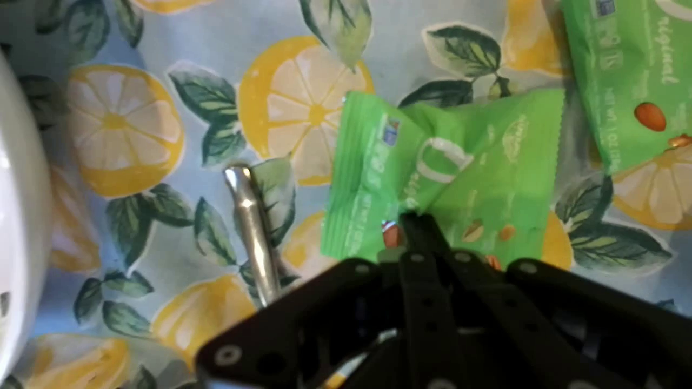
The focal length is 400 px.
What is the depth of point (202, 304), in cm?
23.7
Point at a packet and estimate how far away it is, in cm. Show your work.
Position in the image: (502, 156)
Opposite edges: (332, 170), (555, 177)
Span in pixels = √((555 - 332)² + (177 - 170)²) = 223 px
Real span ≈ 9.5 cm
Distance = focal length · real span / span in pixels = 400 · 9.5 / 223 = 17.0 cm
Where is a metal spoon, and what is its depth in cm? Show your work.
Position in the image: (256, 237)
Opposite edges: (240, 237), (270, 230)
Span in pixels = √((270 - 240)² + (237 - 230)²) = 31 px
Real span ≈ 1.7 cm
Distance = focal length · real span / span in pixels = 400 · 1.7 / 31 = 21.9 cm
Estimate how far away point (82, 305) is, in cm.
24.6
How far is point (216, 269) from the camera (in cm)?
24.1
